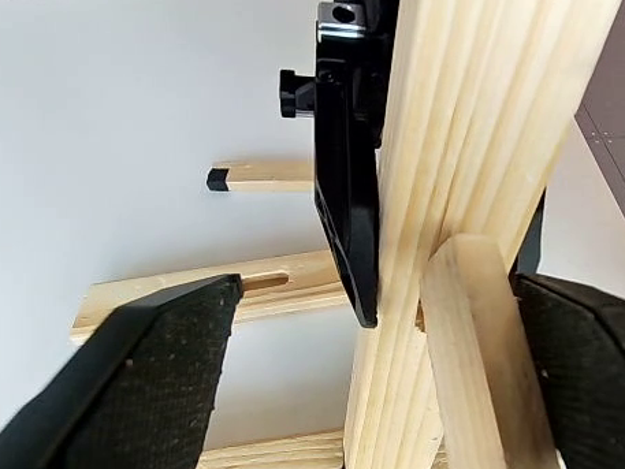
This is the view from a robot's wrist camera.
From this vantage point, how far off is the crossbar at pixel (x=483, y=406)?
0.071 m
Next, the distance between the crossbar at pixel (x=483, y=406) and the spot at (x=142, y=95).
0.433 m
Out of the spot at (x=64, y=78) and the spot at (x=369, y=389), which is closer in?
the spot at (x=369, y=389)
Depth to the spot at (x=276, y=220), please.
0.310 m
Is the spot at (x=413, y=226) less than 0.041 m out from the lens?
no
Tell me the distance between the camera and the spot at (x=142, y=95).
0.426 m
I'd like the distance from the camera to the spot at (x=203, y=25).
0.502 m
